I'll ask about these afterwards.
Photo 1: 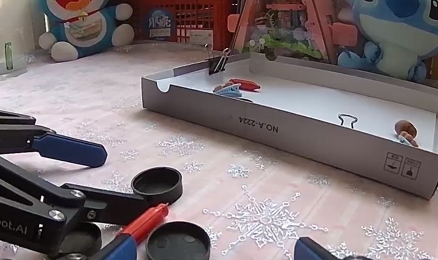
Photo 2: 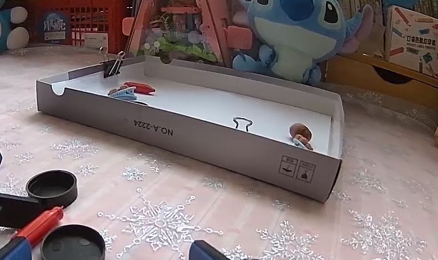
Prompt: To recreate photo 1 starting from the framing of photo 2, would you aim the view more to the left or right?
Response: left

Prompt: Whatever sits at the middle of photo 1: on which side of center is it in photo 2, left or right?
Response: left

